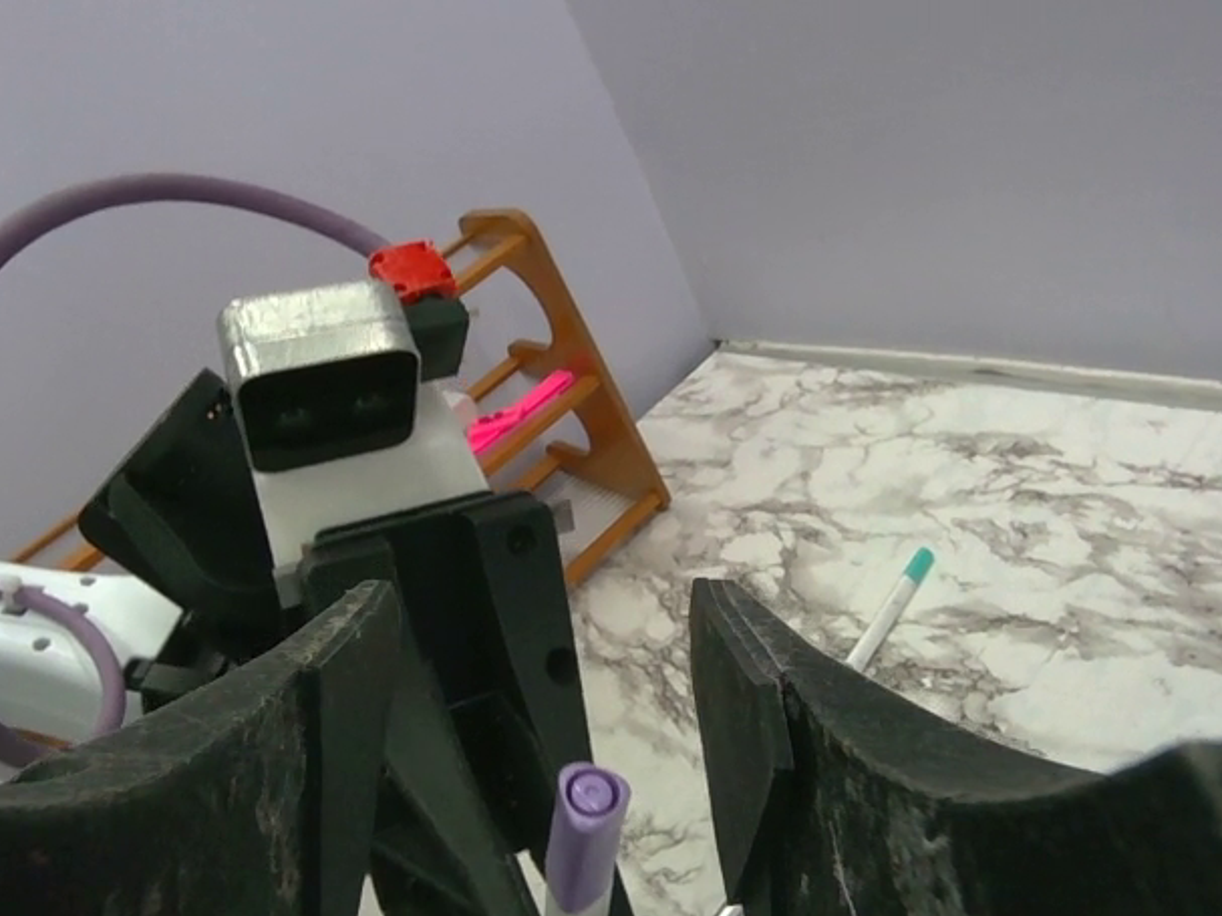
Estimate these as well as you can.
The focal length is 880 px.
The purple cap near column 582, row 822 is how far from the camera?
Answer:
Roughly 0.140 metres
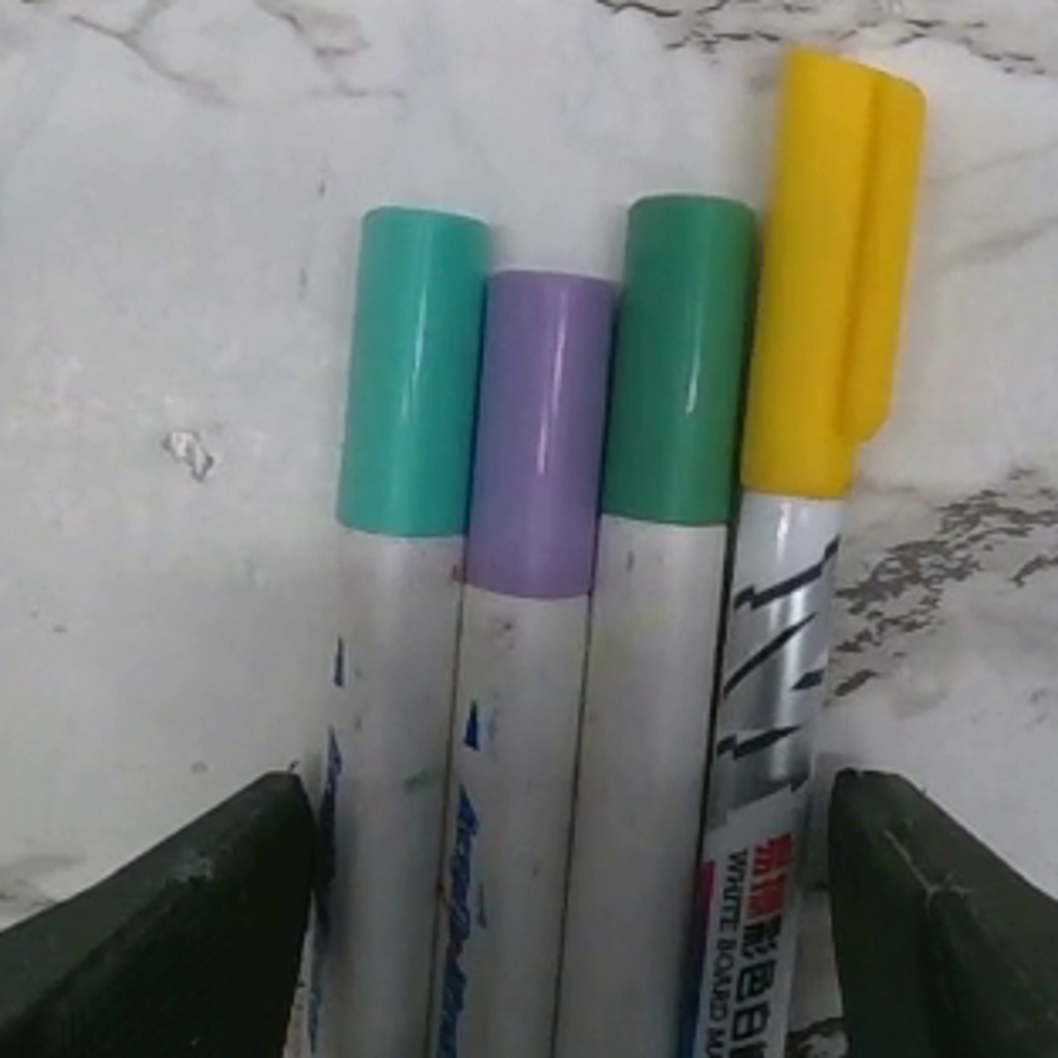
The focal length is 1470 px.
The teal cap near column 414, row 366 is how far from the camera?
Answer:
Roughly 0.137 metres
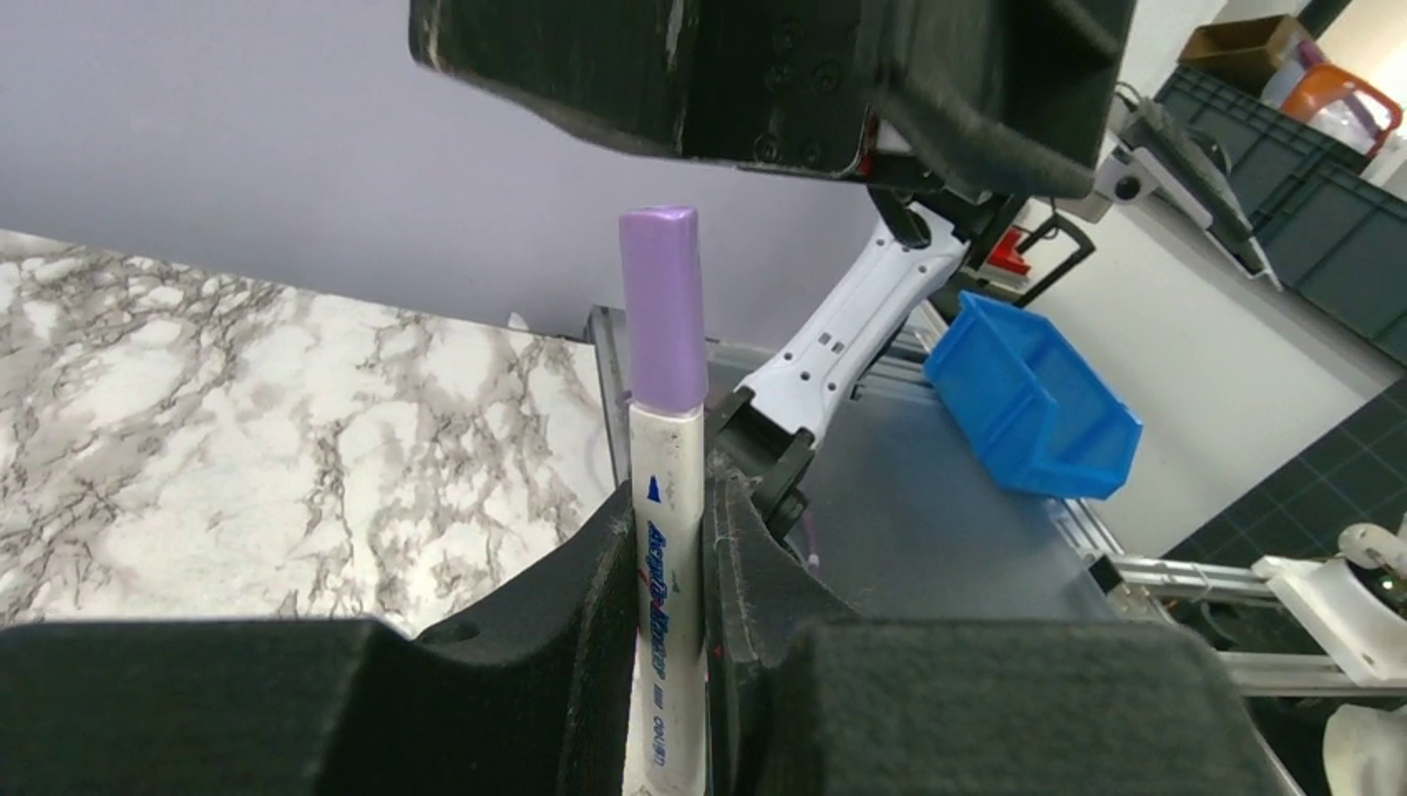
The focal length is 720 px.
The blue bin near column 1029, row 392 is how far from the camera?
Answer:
Roughly 0.751 metres
